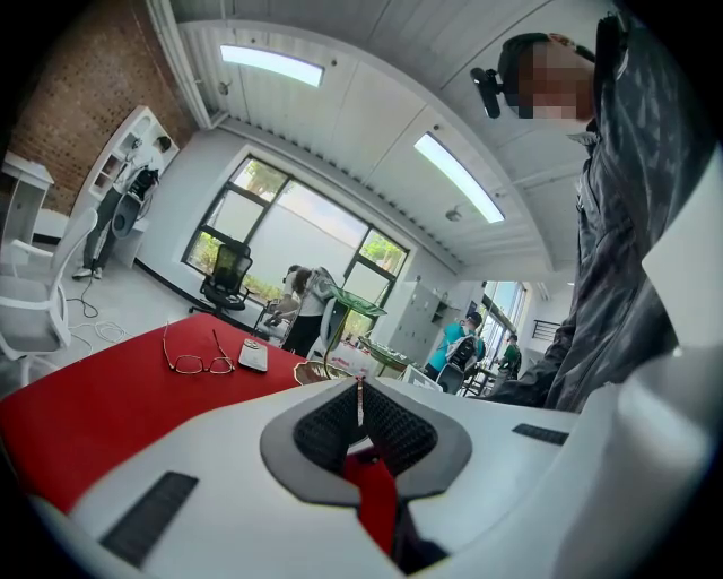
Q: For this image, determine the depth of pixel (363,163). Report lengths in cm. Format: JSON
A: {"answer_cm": 212.6}
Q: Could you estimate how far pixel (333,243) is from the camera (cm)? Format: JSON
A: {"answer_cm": 291.8}
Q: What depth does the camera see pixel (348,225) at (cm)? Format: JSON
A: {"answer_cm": 297.9}
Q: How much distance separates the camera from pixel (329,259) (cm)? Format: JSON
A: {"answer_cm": 290.8}
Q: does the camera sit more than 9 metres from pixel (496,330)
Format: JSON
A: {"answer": false}
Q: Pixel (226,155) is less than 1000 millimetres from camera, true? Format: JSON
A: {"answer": false}
